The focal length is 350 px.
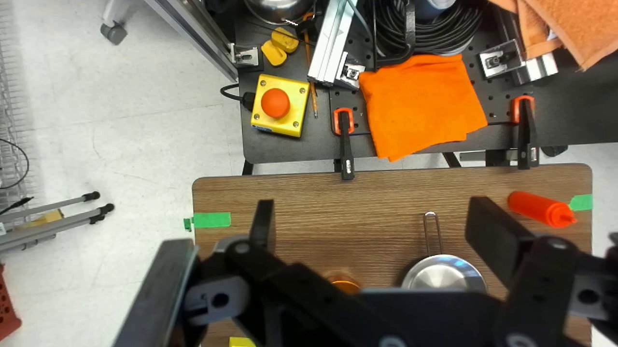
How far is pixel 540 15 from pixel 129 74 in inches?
48.45

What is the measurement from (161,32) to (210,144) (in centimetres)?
42.1

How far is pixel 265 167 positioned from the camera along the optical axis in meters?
1.098

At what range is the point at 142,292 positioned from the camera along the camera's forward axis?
0.307 feet

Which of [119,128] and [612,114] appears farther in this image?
[119,128]

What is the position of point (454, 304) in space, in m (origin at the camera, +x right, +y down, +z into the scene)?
(0.038, 0.034, 0.091)

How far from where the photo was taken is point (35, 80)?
49.61 inches

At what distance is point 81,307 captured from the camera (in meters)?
1.288

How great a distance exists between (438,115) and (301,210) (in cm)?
25.4

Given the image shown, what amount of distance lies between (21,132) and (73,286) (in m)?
0.586

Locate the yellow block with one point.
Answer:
(241, 342)

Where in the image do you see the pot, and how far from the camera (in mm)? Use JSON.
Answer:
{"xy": [445, 273], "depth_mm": 552}

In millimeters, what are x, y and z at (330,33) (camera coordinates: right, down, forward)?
(32, -197, 498)

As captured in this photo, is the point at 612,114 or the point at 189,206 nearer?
the point at 612,114

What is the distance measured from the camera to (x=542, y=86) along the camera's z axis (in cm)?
52.9

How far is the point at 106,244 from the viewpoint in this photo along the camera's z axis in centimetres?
128.3

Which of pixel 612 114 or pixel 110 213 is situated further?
pixel 110 213

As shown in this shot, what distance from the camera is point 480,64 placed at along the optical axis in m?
0.525

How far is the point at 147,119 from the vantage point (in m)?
1.260
